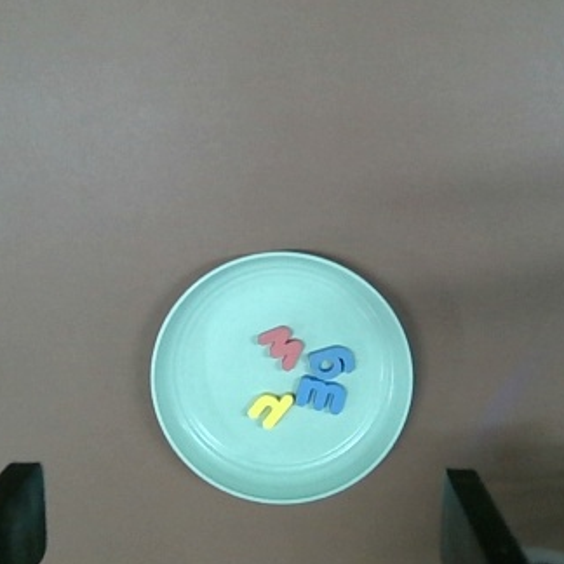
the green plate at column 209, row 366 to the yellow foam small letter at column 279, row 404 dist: 63 mm
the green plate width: 199 mm
